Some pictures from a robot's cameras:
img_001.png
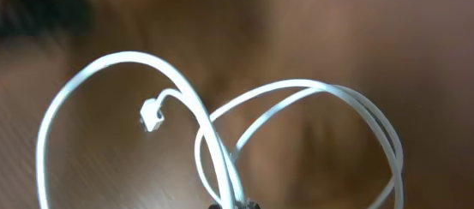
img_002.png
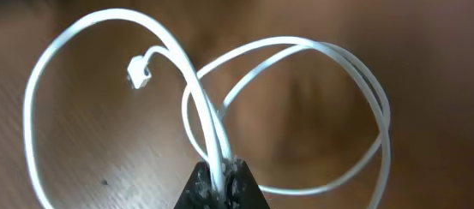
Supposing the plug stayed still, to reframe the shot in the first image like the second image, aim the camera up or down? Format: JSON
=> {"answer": "down"}
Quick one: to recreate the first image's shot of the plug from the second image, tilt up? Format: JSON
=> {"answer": "yes"}
